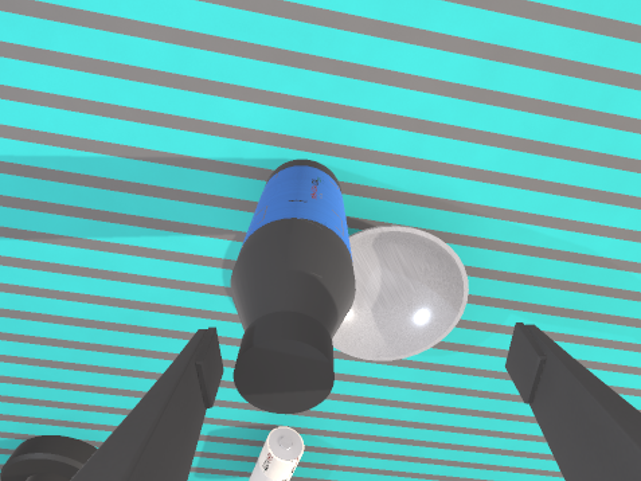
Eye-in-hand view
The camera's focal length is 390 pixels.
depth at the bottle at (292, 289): 13.2 centimetres
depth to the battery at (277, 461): 32.3 centimetres
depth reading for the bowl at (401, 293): 28.4 centimetres
